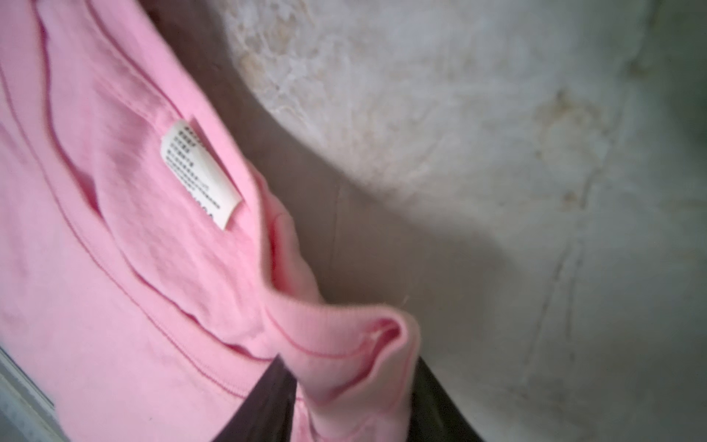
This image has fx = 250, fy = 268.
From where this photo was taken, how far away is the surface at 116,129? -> 9.0 cm
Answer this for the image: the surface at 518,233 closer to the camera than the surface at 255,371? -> yes
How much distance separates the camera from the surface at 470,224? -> 7.7 cm
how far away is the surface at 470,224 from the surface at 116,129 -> 12.8 cm
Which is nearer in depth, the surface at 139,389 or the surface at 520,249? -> the surface at 520,249
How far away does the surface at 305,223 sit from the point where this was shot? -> 9.3 cm
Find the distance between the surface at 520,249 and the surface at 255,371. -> 10.5 cm
